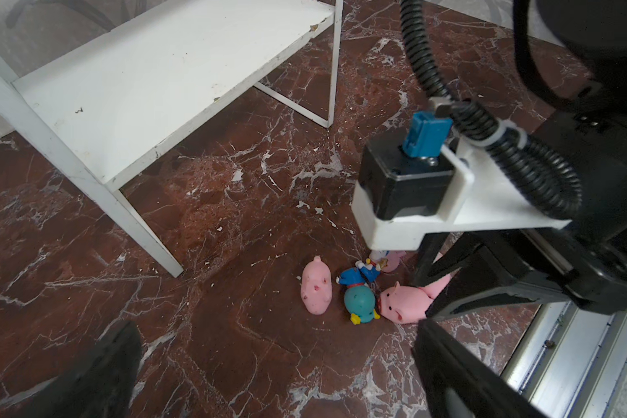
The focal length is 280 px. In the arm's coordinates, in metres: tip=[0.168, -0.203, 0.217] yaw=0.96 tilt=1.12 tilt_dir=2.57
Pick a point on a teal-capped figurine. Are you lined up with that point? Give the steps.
Teal-capped figurine: at (360, 299)
Going straight down, the gripper lands at: (292, 383)
Gap right in the image ≈ 0.069 m
Gap up in the image ≈ 0.060 m
Image right, in the arm's axes = (cos(yaw), sin(yaw)) = (cos(0.96), sin(0.96)) = (0.574, 0.819)
Image up, in the arm's axes = (-sin(yaw), cos(yaw)) = (-0.819, 0.574)
Move = gap right × image right + gap up × image up = 0.069 × (0.574, 0.819) + 0.060 × (-0.819, 0.574) = (-0.010, 0.091) m
New position = tip + move = (0.168, -0.203) + (-0.010, 0.091) = (0.158, -0.112) m
Length of the move = √((-0.010)² + 0.091²) = 0.092 m
Lined up (within 0.02 m)? 0.092 ≥ 0.02, so no
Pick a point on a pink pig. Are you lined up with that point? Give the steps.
Pink pig: at (316, 282)
Going straight down, the gripper lands at: (292, 383)
Gap right in the image ≈ 0.027 m
Gap up in the image ≈ 0.074 m
Image right, in the arm's axes = (cos(yaw), sin(yaw)) = (cos(0.96), sin(0.96)) = (0.574, 0.819)
Image up, in the arm's axes = (-sin(yaw), cos(yaw)) = (-0.819, 0.574)
Move = gap right × image right + gap up × image up = 0.027 × (0.574, 0.819) + 0.074 × (-0.819, 0.574) = (-0.045, 0.065) m
New position = tip + move = (0.168, -0.203) + (-0.045, 0.065) = (0.123, -0.138) m
Length of the move = √((-0.045)² + 0.065²) = 0.079 m
Lined up (within 0.02 m)? 0.079 ≥ 0.02, so no
